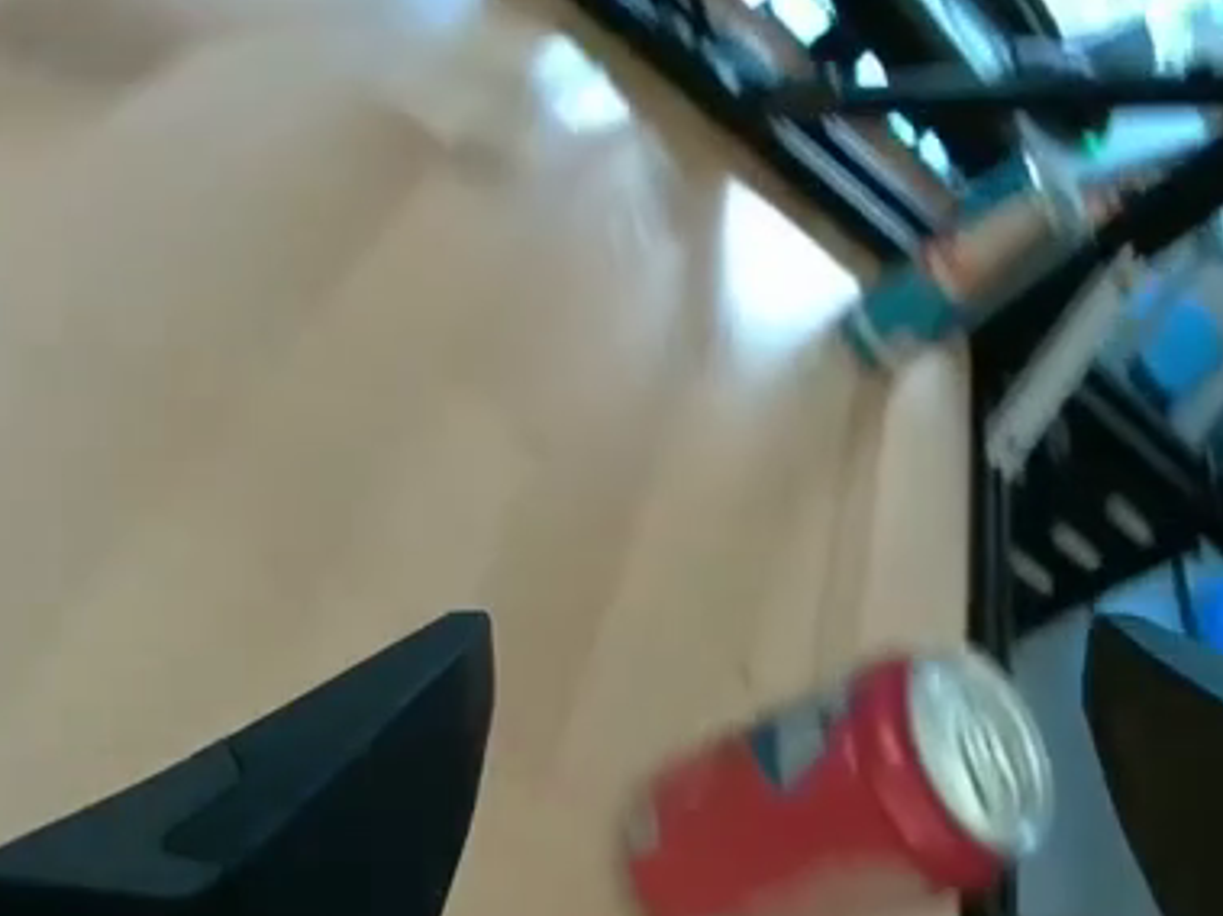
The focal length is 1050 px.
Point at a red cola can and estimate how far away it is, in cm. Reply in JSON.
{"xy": [863, 804], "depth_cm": 26.1}
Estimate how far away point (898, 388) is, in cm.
59.6
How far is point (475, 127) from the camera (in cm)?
47.2
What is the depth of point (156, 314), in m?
0.324
